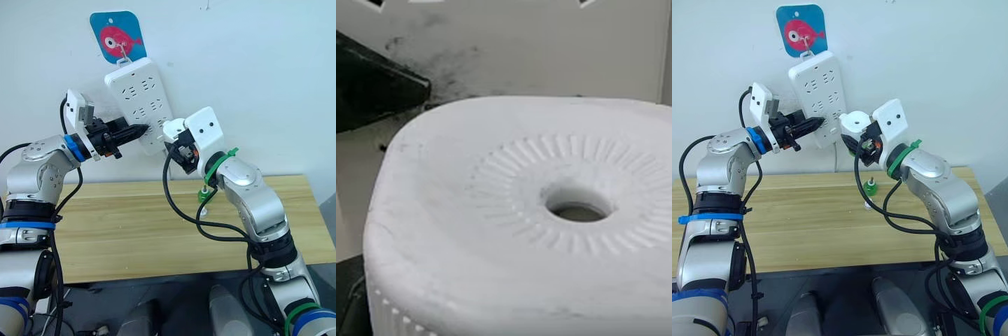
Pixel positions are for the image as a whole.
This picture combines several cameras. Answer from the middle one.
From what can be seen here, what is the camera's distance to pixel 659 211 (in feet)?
0.25

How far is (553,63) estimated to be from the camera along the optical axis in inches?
5.71

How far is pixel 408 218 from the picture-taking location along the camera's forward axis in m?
0.07

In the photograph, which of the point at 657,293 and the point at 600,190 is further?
the point at 600,190

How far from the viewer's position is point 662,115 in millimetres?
100

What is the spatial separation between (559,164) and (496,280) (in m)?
0.03

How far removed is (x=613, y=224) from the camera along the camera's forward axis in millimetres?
73

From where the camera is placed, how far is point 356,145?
147 millimetres

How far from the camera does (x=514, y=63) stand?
144 mm

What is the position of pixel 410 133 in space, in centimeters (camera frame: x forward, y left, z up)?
(9.0, 1.4, 0.5)

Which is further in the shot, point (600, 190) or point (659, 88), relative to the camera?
point (659, 88)

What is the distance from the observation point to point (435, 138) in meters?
0.09

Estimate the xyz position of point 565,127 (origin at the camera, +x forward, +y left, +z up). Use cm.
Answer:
(9.6, -1.0, 0.6)

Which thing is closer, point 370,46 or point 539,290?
point 539,290

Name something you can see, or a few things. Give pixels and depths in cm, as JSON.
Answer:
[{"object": "mosquito repellent heater", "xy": [578, 290], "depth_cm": 6.1}]

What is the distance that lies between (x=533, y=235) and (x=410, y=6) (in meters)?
0.09
